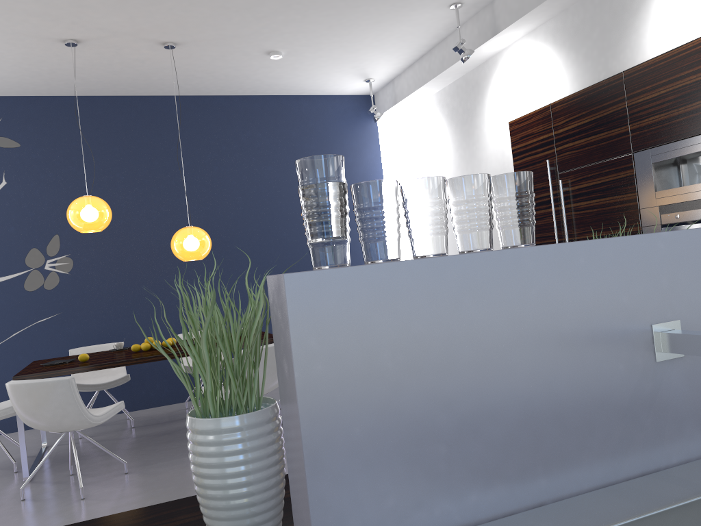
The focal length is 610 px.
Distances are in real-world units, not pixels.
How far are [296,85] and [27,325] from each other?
3951 mm

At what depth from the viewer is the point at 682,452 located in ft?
3.36

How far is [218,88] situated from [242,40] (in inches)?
54.4

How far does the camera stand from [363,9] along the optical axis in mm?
5225

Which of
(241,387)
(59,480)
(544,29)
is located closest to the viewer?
(241,387)

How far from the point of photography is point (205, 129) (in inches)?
279

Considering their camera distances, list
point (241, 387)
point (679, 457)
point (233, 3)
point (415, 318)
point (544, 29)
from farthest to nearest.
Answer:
point (544, 29) > point (233, 3) > point (679, 457) > point (241, 387) > point (415, 318)

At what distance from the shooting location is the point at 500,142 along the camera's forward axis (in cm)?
595

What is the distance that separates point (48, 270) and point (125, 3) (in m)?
3.11

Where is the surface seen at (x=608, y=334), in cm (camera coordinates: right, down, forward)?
(42, 12, 98)

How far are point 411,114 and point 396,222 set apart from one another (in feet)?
23.0

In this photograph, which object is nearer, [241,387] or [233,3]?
[241,387]

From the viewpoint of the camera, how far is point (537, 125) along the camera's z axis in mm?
5327

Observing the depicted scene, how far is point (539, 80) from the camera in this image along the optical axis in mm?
5333

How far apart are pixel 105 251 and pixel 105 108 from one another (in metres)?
1.59

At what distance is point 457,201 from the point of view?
93cm

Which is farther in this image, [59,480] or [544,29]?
[544,29]

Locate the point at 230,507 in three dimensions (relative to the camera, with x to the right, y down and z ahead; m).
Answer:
(-0.18, 0.36, 0.89)

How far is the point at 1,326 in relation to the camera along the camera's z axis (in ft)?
20.6

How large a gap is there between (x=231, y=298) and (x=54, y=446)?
3127 mm

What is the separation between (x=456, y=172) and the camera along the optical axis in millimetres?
6762

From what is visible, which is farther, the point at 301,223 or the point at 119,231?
the point at 301,223

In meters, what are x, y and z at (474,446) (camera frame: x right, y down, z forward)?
(0.18, 0.27, 0.88)
